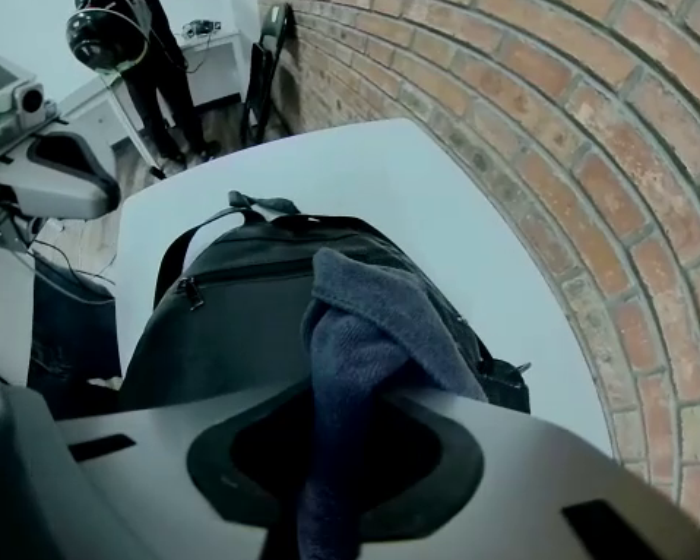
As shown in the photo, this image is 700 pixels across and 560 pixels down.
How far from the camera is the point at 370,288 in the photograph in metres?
0.107

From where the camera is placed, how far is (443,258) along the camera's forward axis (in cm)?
28.9

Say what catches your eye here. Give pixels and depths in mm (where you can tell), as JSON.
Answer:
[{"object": "backpack", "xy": [231, 309], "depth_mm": 156}, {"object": "cloth", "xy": [370, 329], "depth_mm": 100}, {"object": "person", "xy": [132, 9]}]

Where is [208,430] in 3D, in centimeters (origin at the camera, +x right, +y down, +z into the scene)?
(-4.1, 4.5, 5.1)

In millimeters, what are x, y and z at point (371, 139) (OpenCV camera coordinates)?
(43, -262, 367)

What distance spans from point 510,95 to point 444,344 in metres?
0.364

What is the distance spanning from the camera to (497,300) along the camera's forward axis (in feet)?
0.902

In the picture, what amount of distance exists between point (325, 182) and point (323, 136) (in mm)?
122

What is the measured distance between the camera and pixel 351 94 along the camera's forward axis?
55.8 centimetres

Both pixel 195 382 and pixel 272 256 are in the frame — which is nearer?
pixel 195 382

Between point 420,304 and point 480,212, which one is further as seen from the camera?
point 480,212

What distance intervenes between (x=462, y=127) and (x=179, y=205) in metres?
0.494

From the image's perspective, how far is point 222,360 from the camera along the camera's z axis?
139 millimetres

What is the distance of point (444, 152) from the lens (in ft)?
1.241

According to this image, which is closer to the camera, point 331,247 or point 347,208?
point 331,247

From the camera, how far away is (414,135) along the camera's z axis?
38.9cm

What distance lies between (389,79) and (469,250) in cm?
44.5

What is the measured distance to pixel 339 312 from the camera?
106 millimetres
